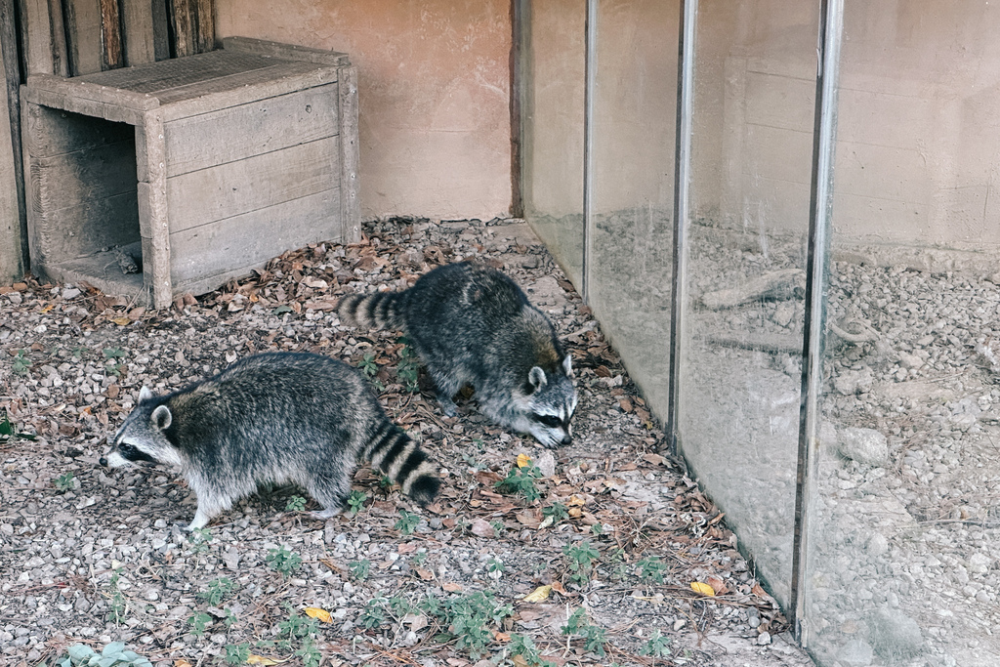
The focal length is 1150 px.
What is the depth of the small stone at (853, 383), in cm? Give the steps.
Opposite edges: (834, 384), (872, 379)
Actual size ~ 10.4 cm
Apparent size = sqrt((872 - 834)**2 + (384 - 379)**2) = 38 px
Distance = focal length * actual size / apparent size = 1150 * 10.4 / 38 = 314.7 cm
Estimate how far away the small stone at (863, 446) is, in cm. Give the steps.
Opposite edges: (838, 446), (887, 446)
Actual size ~ 13.0 cm
Apparent size = 887 - 838 = 49 px
Distance = focal length * actual size / apparent size = 1150 * 13.0 / 49 = 305.1 cm
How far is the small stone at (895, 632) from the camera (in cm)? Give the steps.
Opposite edges: (891, 608), (891, 664)
Actual size ~ 14.2 cm
Apparent size = 664 - 608 = 56 px
Distance = focal length * actual size / apparent size = 1150 * 14.2 / 56 = 291.6 cm
